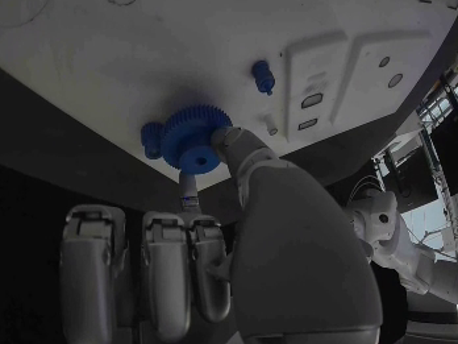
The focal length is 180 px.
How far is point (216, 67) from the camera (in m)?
0.11
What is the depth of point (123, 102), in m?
0.11
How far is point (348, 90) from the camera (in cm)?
15.0
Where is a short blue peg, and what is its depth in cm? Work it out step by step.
Location: (263, 75)
Edge pixels: (256, 61), (270, 94)
Apparent size = sqrt((270 - 256)^2 + (94 - 61)^2) = 36 px
Physical size ≈ 2.3 cm
Distance from the camera = focal length * physical size / apparent size = 180 * 2.3 / 36 = 11.5 cm
